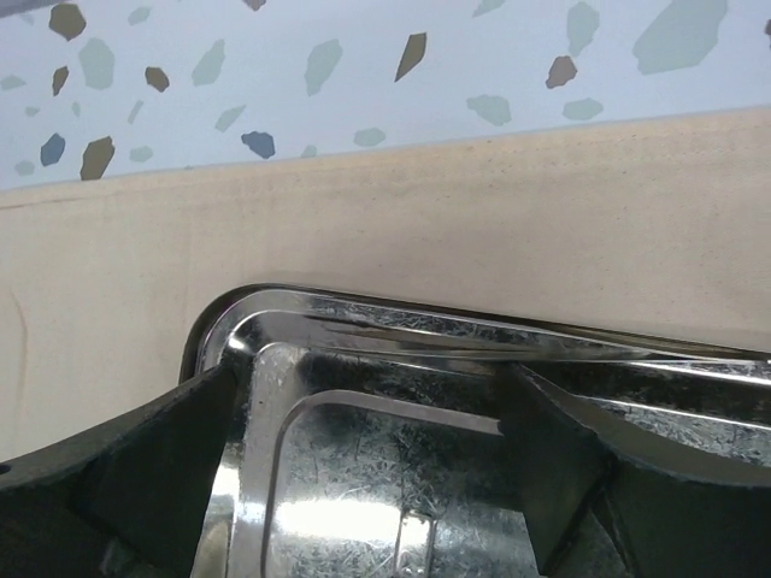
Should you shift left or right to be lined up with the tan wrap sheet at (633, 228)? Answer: Right.
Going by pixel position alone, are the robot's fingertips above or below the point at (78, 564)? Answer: Above.
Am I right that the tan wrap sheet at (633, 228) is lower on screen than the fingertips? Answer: No.
